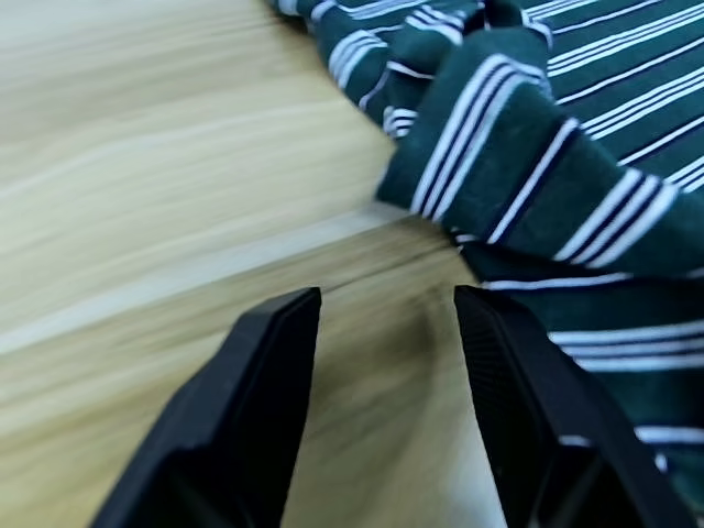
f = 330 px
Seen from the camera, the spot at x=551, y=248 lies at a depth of 0.105 m.
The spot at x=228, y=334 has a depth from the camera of 0.068 m.
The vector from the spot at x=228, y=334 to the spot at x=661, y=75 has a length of 0.221 m.
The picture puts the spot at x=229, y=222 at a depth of 0.124 m.
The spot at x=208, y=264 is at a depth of 0.117 m.
